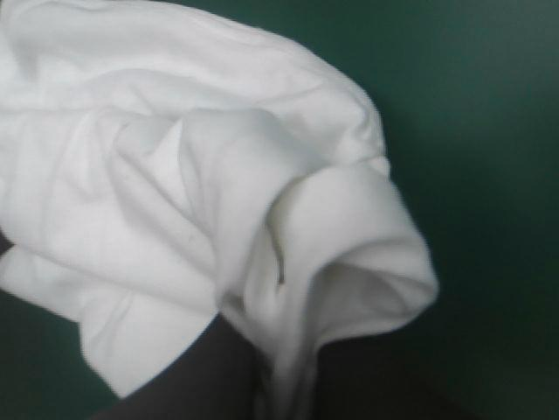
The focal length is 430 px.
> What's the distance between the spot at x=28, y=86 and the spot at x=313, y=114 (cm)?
12.9 cm.
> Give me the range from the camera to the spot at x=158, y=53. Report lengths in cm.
15.1 cm.
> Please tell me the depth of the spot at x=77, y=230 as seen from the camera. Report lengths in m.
0.159 m.
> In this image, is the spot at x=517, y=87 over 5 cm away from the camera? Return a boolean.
True
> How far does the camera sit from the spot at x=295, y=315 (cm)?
7.6 cm.
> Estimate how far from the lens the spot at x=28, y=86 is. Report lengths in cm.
18.0 cm.
